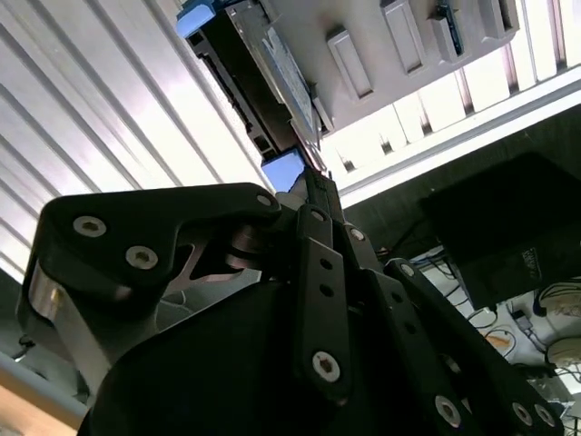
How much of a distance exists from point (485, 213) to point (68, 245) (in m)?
1.236

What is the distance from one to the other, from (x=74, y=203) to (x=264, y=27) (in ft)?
0.599

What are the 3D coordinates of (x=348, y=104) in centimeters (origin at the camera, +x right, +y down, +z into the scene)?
(5.1, -9.7, 31.2)

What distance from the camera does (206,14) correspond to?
139mm

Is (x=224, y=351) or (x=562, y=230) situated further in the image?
(x=562, y=230)

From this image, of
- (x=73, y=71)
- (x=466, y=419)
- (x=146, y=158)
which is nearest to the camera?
(x=466, y=419)

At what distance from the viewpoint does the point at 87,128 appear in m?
0.330

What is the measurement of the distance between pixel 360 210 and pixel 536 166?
58.1cm

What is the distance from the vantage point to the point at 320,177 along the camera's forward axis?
6.13 inches

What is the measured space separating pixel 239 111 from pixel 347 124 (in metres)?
0.174

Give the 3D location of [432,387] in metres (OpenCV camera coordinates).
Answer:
(0.028, 0.033, 0.069)

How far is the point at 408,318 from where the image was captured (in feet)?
0.284

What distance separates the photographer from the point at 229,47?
0.154 meters

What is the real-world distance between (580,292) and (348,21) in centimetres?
151.1

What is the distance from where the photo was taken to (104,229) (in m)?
0.076

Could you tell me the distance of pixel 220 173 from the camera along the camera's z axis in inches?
14.06

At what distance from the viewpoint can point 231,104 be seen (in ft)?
0.554

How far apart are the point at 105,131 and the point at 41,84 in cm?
6.1

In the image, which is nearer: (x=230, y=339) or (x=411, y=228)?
(x=230, y=339)

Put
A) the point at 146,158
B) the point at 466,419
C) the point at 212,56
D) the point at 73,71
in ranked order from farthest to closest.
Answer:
the point at 146,158
the point at 73,71
the point at 212,56
the point at 466,419

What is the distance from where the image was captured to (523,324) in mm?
1476

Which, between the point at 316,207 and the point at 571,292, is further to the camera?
the point at 571,292

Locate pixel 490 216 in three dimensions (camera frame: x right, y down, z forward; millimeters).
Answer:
(617, 1, 1094)
